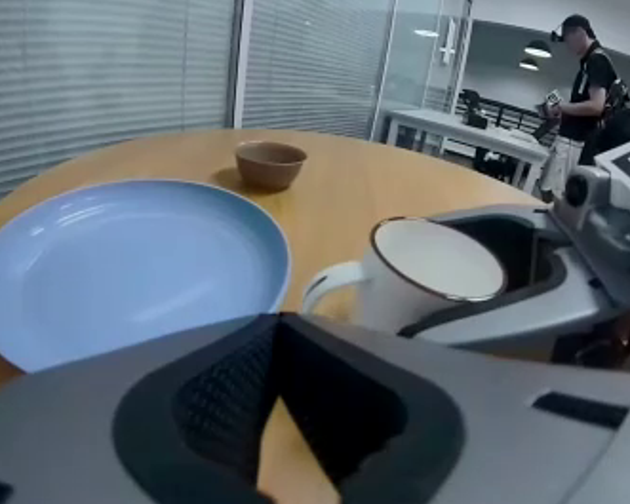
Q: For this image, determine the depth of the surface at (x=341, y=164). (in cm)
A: 57.1 centimeters or so.
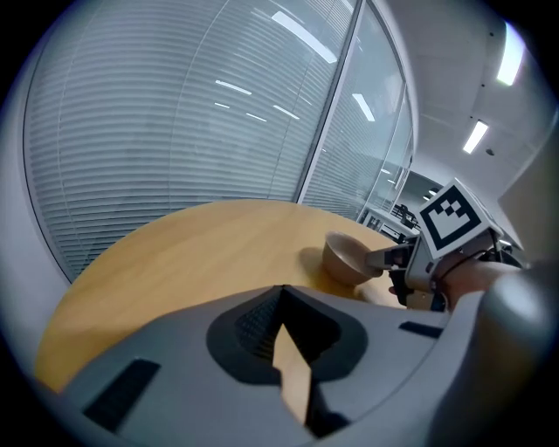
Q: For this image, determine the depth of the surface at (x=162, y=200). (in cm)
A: 31.1 centimeters or so.
